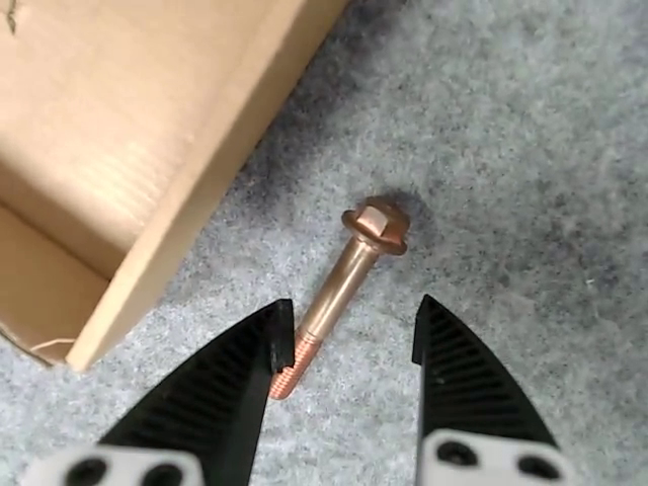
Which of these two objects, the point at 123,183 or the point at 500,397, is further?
the point at 123,183

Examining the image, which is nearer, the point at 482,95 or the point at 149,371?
the point at 482,95

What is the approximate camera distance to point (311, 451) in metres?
0.17

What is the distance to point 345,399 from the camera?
0.531 feet

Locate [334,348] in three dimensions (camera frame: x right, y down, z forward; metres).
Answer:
(0.009, 0.038, 0.158)

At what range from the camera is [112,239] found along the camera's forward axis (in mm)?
165

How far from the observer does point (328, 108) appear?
13.9cm

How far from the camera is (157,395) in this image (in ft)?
0.30

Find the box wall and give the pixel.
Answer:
[214, 172]

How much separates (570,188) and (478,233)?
28mm

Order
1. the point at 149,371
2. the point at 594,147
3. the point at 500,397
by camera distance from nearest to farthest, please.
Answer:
the point at 500,397
the point at 594,147
the point at 149,371

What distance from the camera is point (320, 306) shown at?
152 millimetres

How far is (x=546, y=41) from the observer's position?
124mm

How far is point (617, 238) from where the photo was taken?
0.435ft

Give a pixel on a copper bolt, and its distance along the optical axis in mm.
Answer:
[349,271], 147 mm

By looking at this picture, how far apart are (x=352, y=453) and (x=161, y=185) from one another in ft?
0.38

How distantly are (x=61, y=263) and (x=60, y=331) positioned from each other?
1.33 inches

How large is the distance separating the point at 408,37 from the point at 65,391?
17.8 cm

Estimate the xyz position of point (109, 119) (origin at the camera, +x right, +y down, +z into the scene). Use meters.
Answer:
(-0.067, -0.039, 0.155)
